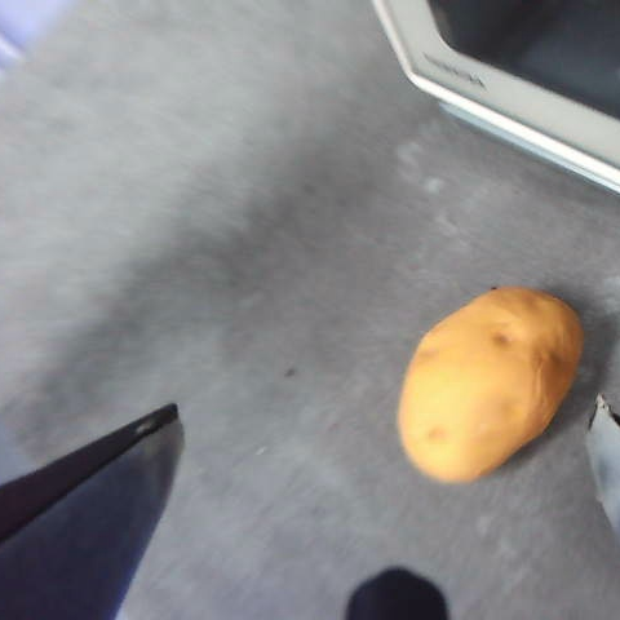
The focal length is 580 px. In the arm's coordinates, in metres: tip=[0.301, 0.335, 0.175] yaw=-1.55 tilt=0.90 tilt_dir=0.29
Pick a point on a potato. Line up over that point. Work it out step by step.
Potato: at (490, 375)
Going straight down, the gripper lands at: (493, 518)
Error right in the image ≈ 0.012 m
Error up in the image ≈ 0.046 m
Image right, in the arm's axes = (cos(yaw), sin(yaw)) = (cos(-1.55), sin(-1.55)) = (0.021, -1.000)
Image up, in the arm's axes = (-sin(yaw), cos(yaw)) = (1.000, 0.021)
Move = error right × image right + error up × image up = 0.012 × (0.021, -1.000) + 0.046 × (1.000, 0.021) = (0.046, -0.011) m
Goal = tip + move = (0.301, 0.335) + (0.046, -0.011) = (0.347, 0.324) m
Distance to move = √(0.046² + (-0.011)²) = 0.047 m
Lined up before the move (within 0.02 m)? 0.047 ≥ 0.02, so no
